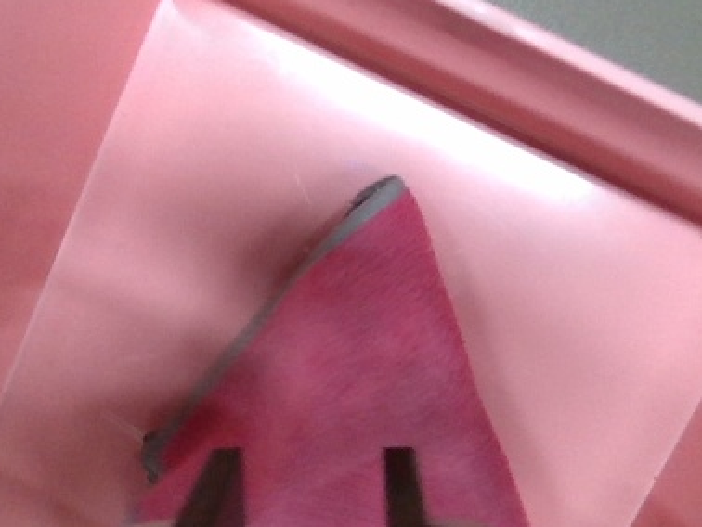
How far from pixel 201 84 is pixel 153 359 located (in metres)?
0.09

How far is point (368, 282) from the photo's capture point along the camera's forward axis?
22.6 centimetres

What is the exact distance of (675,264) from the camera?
24.0cm

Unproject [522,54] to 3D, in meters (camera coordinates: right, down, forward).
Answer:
(0.034, -0.042, 0.141)

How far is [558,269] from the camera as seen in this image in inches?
9.41

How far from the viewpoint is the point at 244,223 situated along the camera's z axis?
9.33 inches

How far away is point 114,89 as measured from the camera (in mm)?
224

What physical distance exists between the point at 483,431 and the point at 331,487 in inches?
2.05

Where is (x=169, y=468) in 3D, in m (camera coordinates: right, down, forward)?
(-0.059, 0.066, 0.238)

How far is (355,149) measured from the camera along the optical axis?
232 mm

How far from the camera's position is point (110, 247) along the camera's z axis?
0.785ft

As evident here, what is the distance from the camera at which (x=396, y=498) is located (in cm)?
13.7

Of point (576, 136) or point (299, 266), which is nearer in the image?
point (576, 136)

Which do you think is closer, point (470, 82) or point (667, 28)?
point (470, 82)

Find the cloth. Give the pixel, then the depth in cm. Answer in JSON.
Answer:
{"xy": [357, 333], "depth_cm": 22.9}

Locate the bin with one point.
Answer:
(506, 69)

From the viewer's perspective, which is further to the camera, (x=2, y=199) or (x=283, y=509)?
(x=283, y=509)

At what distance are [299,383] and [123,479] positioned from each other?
7.5cm

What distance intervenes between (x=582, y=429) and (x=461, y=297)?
0.209 ft
